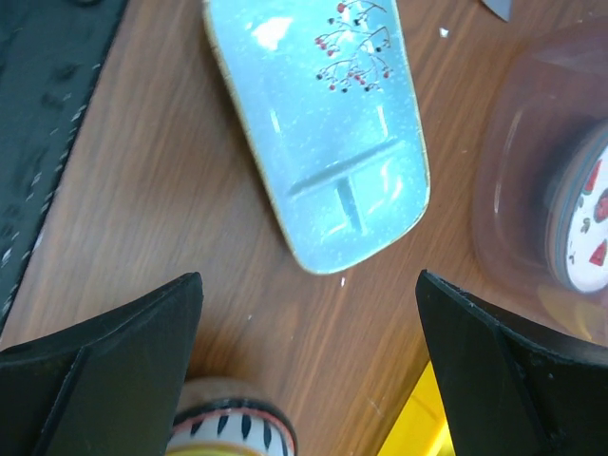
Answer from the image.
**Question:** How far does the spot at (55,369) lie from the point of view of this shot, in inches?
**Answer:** 2.5 in

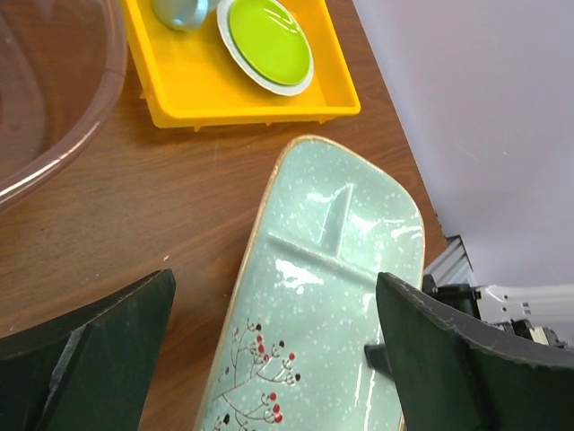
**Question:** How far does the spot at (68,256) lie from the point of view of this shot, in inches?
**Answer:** 13.5 in

